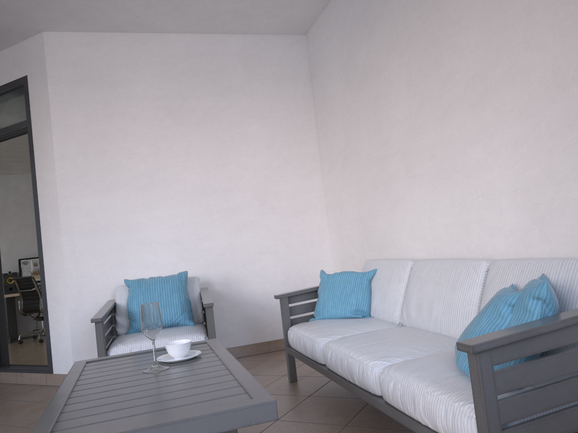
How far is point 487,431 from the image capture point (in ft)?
4.67

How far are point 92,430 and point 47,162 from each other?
319cm

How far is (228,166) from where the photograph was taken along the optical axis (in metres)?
4.47

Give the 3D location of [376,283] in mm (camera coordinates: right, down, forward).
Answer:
(568, 433, 3238)

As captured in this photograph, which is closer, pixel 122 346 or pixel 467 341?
pixel 467 341

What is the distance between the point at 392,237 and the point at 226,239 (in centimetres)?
155

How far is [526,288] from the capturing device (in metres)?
1.64

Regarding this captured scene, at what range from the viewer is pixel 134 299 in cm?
374

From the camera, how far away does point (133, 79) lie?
4295mm

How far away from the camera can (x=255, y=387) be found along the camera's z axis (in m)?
1.67

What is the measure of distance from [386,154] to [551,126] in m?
1.44

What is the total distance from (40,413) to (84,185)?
68.9 inches

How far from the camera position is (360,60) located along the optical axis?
3734 mm

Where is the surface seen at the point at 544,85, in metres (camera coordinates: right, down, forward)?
(1.09, -0.56, 2.13)

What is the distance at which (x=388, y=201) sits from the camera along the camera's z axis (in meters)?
3.53

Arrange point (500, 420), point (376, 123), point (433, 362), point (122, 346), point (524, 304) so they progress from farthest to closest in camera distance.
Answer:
point (376, 123) > point (122, 346) > point (433, 362) > point (524, 304) > point (500, 420)

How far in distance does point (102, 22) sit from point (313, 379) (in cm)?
325

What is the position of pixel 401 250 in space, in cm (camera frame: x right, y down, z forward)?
(77, 23, 343)

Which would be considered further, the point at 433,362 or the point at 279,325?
the point at 279,325

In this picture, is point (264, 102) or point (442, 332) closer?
point (442, 332)

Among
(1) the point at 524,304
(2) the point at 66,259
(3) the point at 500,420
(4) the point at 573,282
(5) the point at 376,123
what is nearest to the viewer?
(3) the point at 500,420

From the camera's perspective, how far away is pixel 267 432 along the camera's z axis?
2.54 meters

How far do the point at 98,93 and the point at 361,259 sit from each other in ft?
8.51
